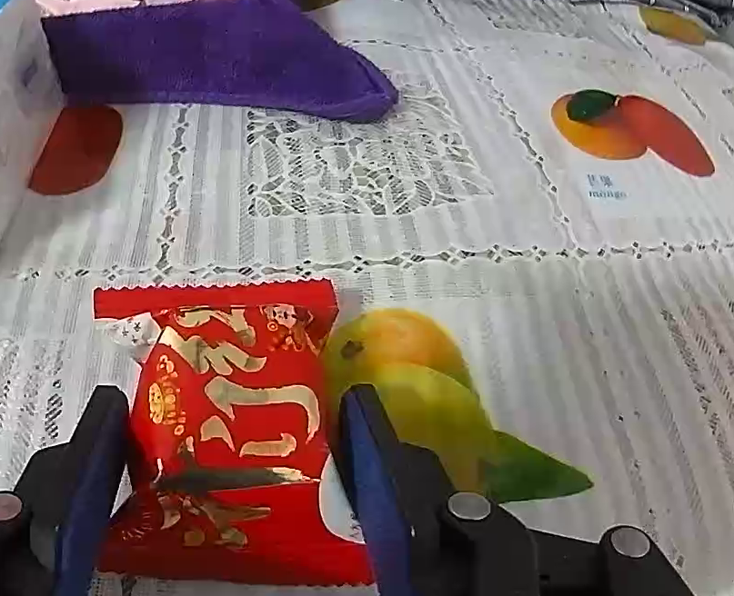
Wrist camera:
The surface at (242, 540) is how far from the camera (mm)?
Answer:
98 millimeters
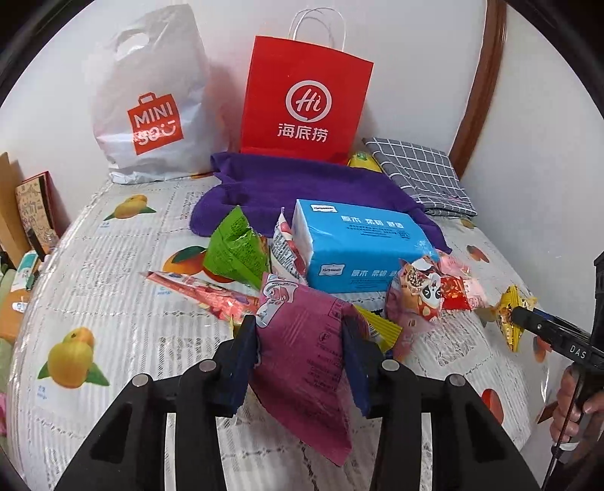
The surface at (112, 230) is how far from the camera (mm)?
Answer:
235 millimeters
